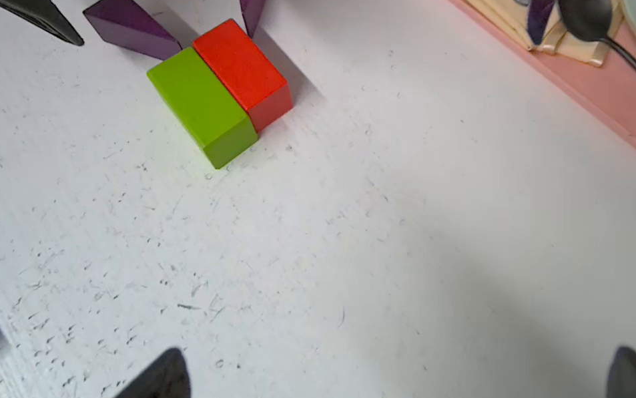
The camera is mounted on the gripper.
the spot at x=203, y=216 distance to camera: 277 mm
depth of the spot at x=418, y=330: 248 mm
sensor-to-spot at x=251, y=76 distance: 270 mm
